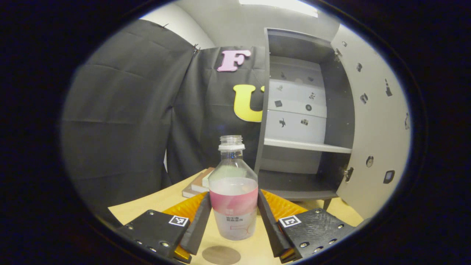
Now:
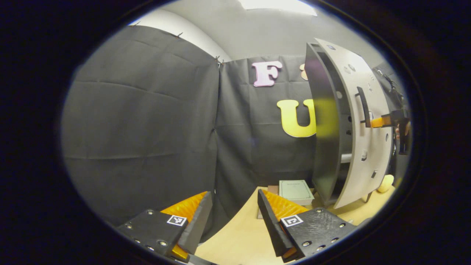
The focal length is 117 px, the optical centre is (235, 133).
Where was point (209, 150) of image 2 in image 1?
[163, 126]
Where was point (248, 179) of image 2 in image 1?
[196, 157]
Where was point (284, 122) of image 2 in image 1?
[236, 105]
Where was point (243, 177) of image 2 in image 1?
[191, 155]
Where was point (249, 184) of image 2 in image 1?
[196, 163]
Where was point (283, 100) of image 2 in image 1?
[240, 85]
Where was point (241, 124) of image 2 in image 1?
[196, 104]
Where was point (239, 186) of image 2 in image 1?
[186, 164]
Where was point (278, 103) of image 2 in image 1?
[234, 87]
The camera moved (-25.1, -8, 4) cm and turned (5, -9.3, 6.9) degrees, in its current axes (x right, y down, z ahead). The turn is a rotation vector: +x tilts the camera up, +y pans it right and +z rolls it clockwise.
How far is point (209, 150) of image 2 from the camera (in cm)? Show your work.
Same point in image 1: (163, 126)
Lens distortion: too large to triangulate
Depth by eye ≈ 91.1 cm
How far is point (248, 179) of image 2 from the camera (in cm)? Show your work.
Same point in image 1: (196, 157)
Lens distortion: too large to triangulate
Depth by eye ≈ 92.7 cm
